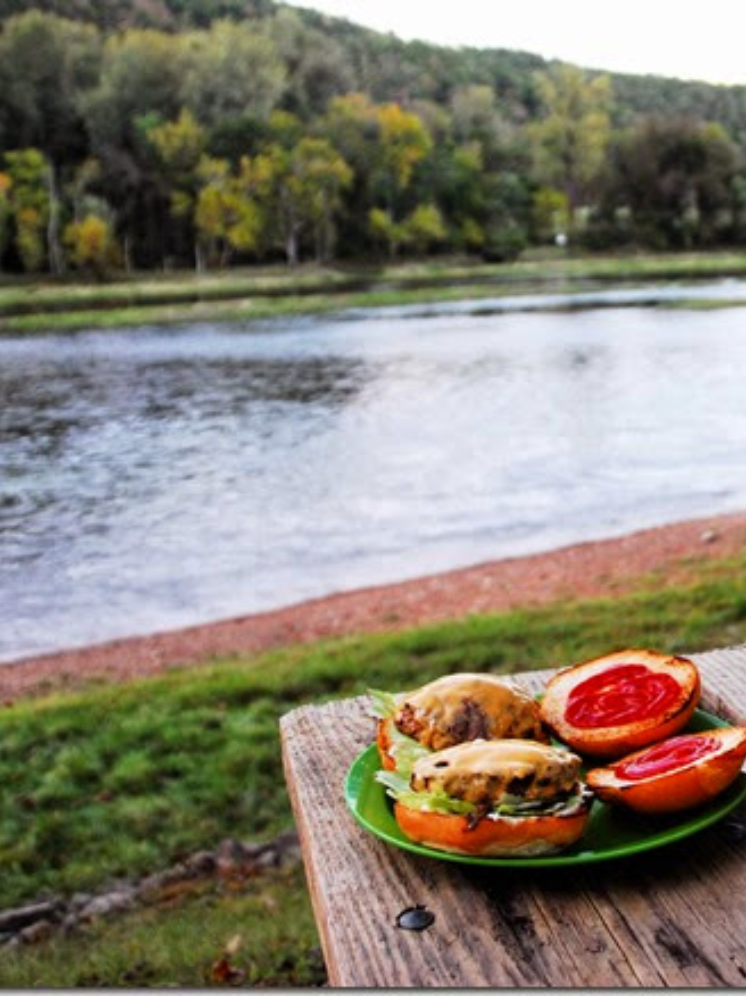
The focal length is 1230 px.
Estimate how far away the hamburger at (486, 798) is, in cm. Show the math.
Opposite edges: (393, 803), (592, 795)
Real size ≈ 12.8 cm
Size in the image = √((592 − 393)² + (803 − 795)²) = 199 px
Depth = focal length × real size / size in the image = 1230 × 12.8 / 199 = 79.1 cm
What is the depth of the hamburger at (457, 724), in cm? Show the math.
Opposite edges: (375, 736), (539, 706)
Real size ≈ 12.4 cm
Size in the image = √((539 − 375)² + (736 − 706)²) = 167 px
Depth = focal length × real size / size in the image = 1230 × 12.4 / 167 = 91.3 cm
